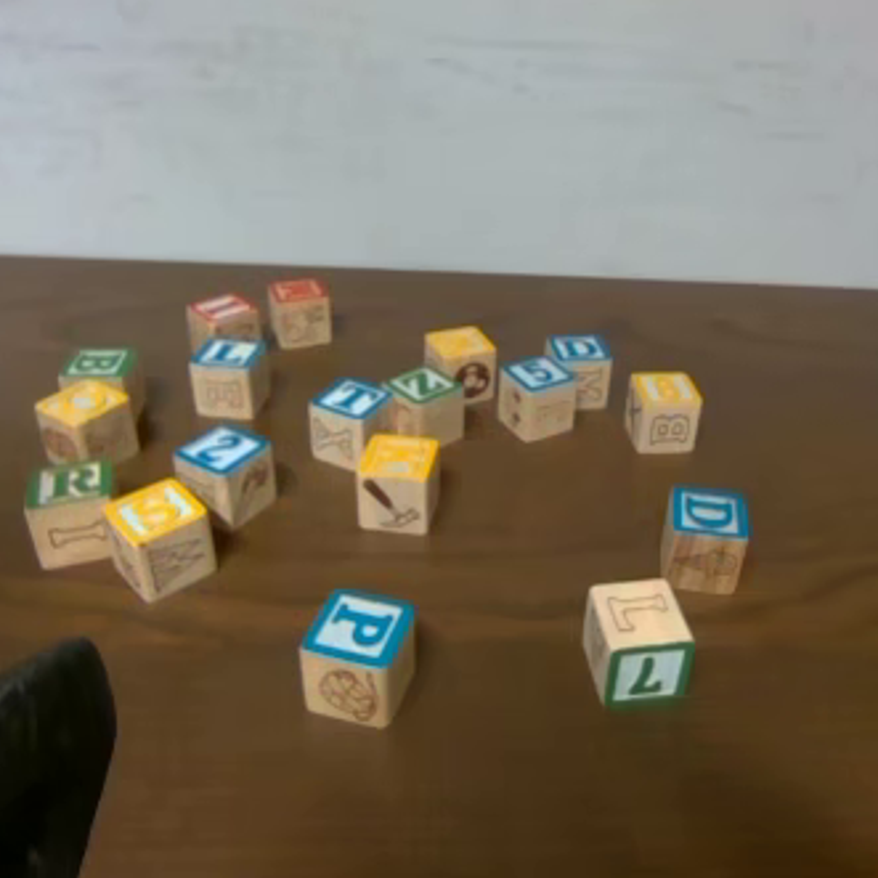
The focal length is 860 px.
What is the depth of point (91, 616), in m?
0.32
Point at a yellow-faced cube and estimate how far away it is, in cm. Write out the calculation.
Pixel: (160, 518)
Edges: (140, 489), (181, 587)
Apparent span = √((181 - 140)² + (587 - 489)²) = 106 px
True span ≈ 4.1 cm
Depth = focal length · true span / apparent span = 860 · 4.1 / 106 = 33.3 cm
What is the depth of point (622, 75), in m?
0.56
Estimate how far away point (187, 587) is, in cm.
33.5
